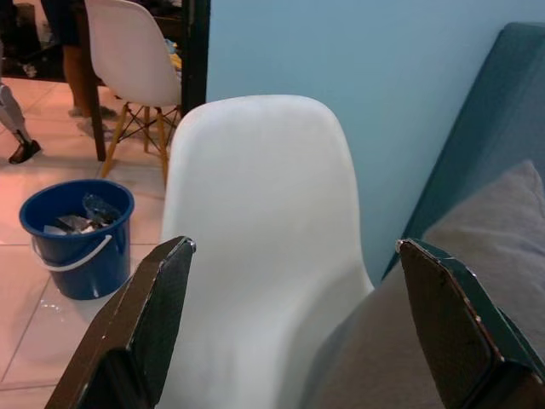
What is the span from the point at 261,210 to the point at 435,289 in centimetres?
37.0

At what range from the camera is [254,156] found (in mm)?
421

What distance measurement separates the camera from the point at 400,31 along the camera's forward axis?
0.47 meters

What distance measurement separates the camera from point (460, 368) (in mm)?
75

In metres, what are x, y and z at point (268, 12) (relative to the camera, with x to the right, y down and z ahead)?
(-0.009, -0.231, 0.422)

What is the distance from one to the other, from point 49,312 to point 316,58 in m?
0.92

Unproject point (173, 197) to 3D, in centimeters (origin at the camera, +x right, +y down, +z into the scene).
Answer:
(-10.4, -0.5, 35.1)

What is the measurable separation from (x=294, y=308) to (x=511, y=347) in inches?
19.57

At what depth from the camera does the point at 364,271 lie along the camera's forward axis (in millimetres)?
615

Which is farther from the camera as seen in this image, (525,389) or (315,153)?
(315,153)

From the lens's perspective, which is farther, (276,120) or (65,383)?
(276,120)

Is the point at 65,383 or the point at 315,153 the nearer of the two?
the point at 65,383

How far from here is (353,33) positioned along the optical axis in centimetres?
46.1

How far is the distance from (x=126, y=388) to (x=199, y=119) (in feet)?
1.05

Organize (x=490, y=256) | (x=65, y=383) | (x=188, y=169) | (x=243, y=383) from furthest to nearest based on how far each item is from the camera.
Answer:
1. (x=243, y=383)
2. (x=188, y=169)
3. (x=490, y=256)
4. (x=65, y=383)

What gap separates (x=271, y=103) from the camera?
42.3cm

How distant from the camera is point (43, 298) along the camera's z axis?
938mm

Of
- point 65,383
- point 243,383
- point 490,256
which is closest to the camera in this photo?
point 65,383

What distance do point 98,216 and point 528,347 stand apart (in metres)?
1.09

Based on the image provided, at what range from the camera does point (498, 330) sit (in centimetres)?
6.9

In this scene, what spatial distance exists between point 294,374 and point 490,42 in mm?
564

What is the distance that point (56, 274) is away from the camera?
2.969ft

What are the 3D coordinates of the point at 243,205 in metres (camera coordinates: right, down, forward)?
(-0.040, 0.004, 0.430)
